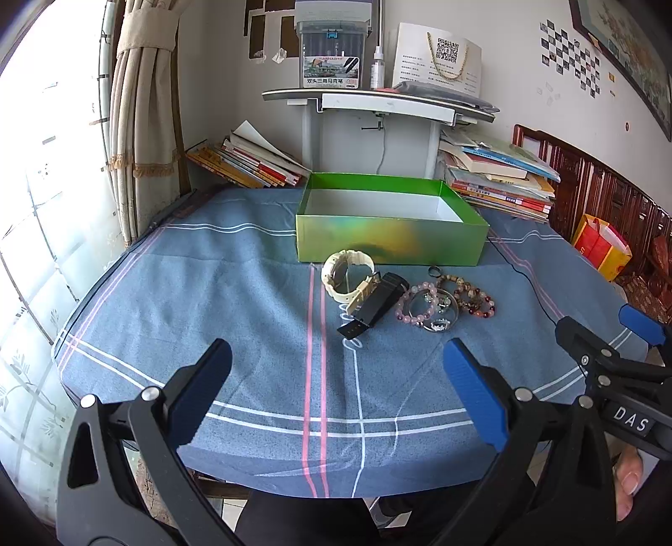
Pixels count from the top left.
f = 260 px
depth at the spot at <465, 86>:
477 millimeters.
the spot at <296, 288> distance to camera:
318 millimeters.
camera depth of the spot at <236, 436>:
165 millimeters.
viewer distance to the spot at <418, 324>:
269 millimeters.
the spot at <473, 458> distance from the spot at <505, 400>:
160 millimeters.
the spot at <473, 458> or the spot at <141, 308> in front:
The spot at <473, 458>.
